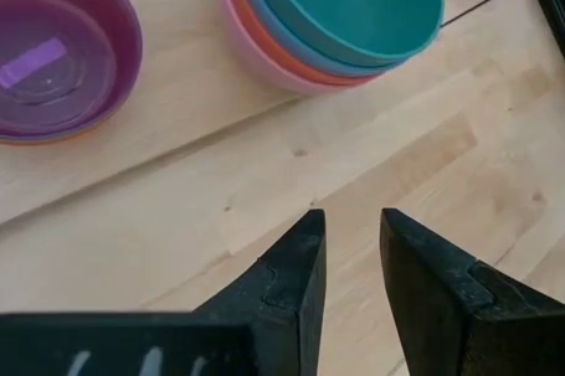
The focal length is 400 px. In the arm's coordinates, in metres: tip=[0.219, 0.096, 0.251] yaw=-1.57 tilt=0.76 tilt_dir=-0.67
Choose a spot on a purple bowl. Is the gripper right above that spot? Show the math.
Purple bowl: at (25, 53)
Spot straight below the gripper: (174, 240)
Error right in the picture ≈ -0.108 m
Error up in the picture ≈ 0.109 m
Picture right, in the arm's axes = (cos(yaw), sin(yaw)) = (cos(-1.57), sin(-1.57)) = (0.001, -1.000)
Picture up, in the arm's axes = (-sin(yaw), cos(yaw)) = (1.000, 0.001)
Move = error right × picture right + error up × picture up = -0.108 × (0.001, -1.000) + 0.109 × (1.000, 0.001) = (0.109, 0.108) m
Target = tip + move = (0.219, 0.096) + (0.109, 0.108) = (0.328, 0.204) m
Distance to move = √(0.109² + 0.108²) = 0.153 m
Lined up (within 0.02 m)? 0.153 ≥ 0.02, so no
